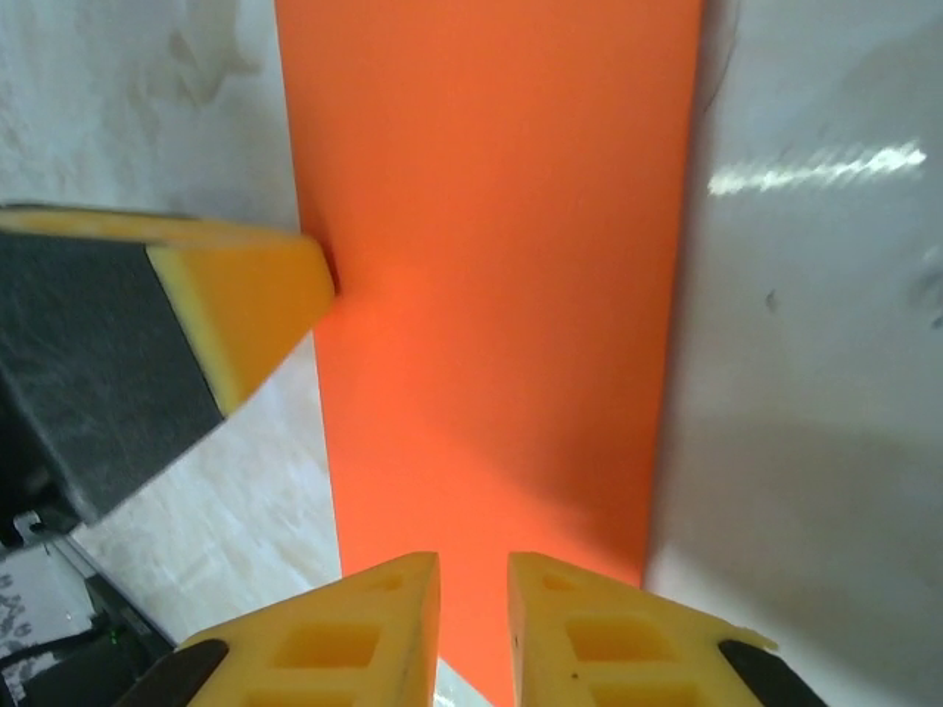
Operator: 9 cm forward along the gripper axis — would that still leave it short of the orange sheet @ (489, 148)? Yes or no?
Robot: no
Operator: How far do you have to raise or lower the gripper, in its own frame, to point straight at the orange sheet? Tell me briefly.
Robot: 6.2 cm up relative to the gripper axis.
